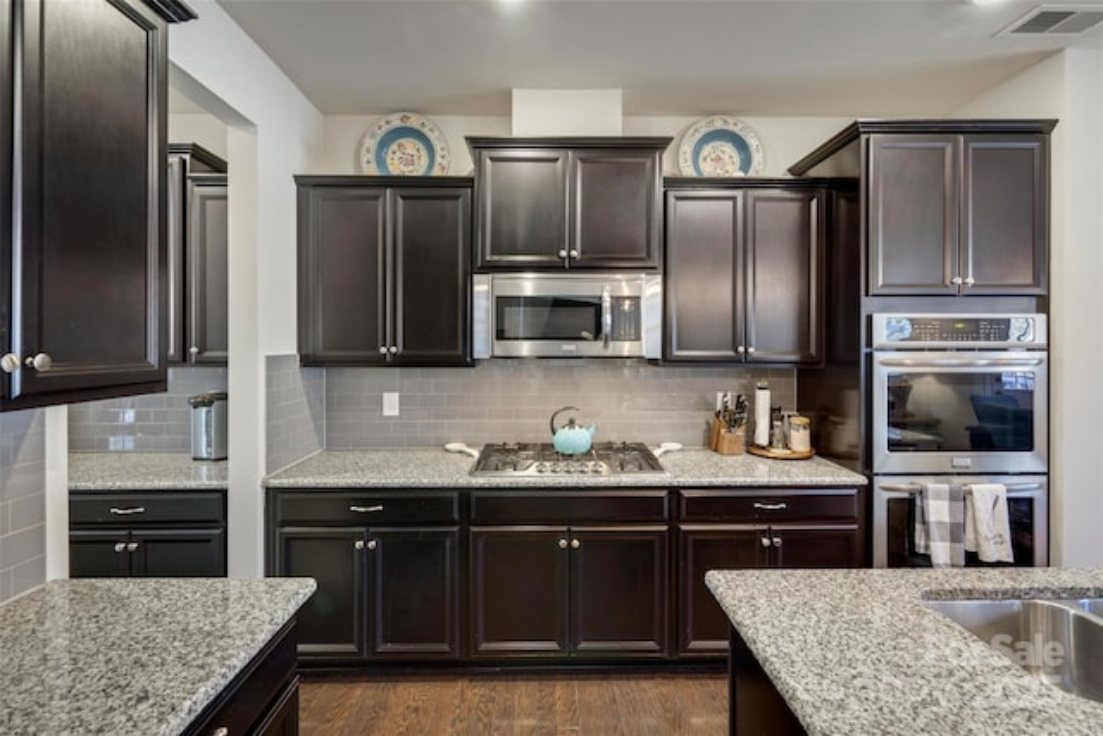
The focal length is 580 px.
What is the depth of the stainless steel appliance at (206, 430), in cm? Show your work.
Opposite edges: (208, 391), (208, 460)
Actual size ≈ 34.5 cm
Apparent size = 460 - 391 = 69 px
Distance = focal length · actual size / apparent size = 580 · 34.5 / 69 = 290.0 cm
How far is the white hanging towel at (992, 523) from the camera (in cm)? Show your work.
Opposite edges: (984, 483), (990, 563)
Actual size ≈ 34.6 cm
Apparent size = √((990 - 984)² + (563 - 483)²) = 80 px
Distance = focal length · actual size / apparent size = 580 · 34.6 / 80 = 250.8 cm
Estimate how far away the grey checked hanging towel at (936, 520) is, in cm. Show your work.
Opposite edges: (939, 482), (939, 568)
Actual size ≈ 36.8 cm
Apparent size = 568 - 482 = 86 px
Distance = focal length · actual size / apparent size = 580 · 36.8 / 86 = 248.2 cm
